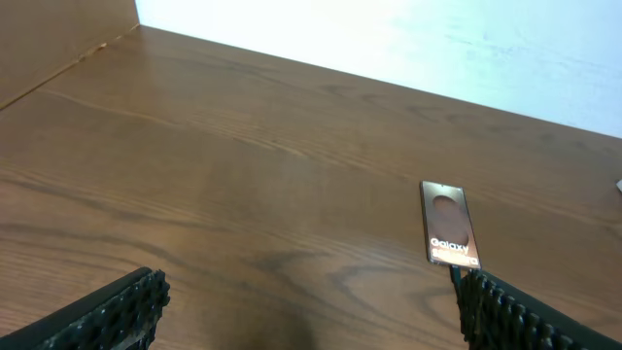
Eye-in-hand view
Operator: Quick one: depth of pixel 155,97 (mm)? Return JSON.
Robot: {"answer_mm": 610}
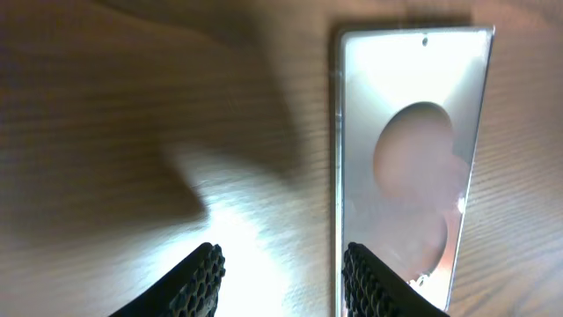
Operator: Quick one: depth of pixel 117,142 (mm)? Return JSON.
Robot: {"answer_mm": 89}
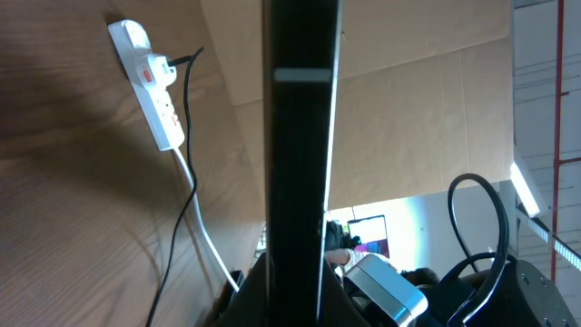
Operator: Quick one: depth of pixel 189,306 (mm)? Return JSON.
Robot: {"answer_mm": 494}
